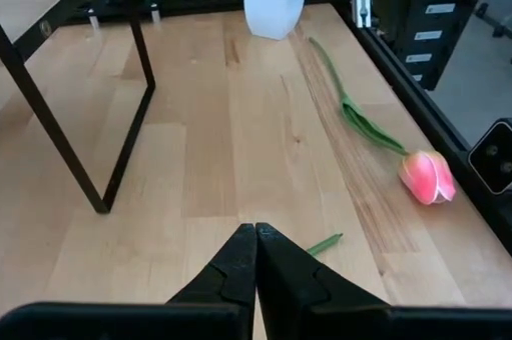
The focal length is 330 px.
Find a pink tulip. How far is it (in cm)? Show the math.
Position in the image: (425, 171)
Edge pixels: (417, 152), (435, 202)
Apparent span = √((435 − 417)² + (202 − 152)²) = 53 px
True span ≈ 4.2 cm
Distance from the camera = focal length × true span ÷ apparent span = 330 × 4.2 ÷ 53 = 26.2 cm
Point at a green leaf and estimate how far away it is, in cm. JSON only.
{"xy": [320, 248], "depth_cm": 23.8}
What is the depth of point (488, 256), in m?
0.227
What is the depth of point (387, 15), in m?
0.568
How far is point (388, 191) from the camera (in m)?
0.271
